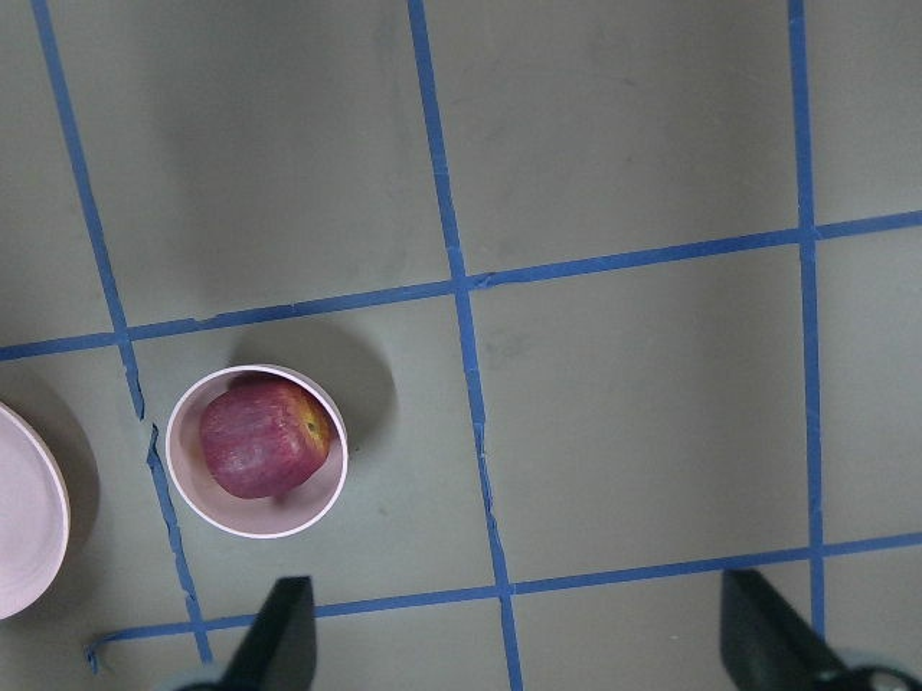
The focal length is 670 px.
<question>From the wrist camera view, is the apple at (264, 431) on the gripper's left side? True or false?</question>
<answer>True.</answer>
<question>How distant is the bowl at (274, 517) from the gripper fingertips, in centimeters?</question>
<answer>34.9 centimeters.</answer>
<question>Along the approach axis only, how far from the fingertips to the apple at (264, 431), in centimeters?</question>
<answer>26.3 centimeters.</answer>
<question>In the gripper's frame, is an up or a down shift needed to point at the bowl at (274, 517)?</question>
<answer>Down.</answer>
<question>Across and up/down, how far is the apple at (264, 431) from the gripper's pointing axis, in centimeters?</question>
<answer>Left 14.1 centimeters / down 2.3 centimeters.</answer>
